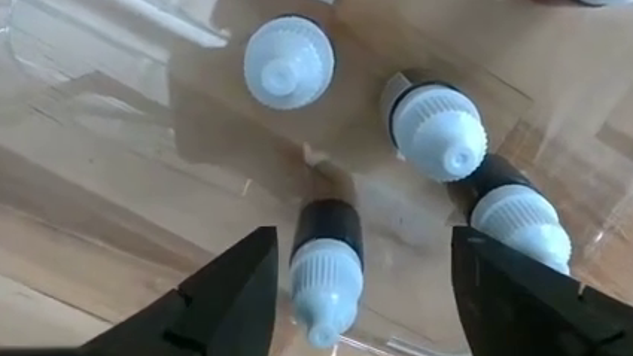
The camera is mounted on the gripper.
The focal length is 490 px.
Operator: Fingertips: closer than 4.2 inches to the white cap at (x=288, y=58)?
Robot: yes
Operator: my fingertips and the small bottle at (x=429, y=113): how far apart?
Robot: approximately 3.4 centimeters
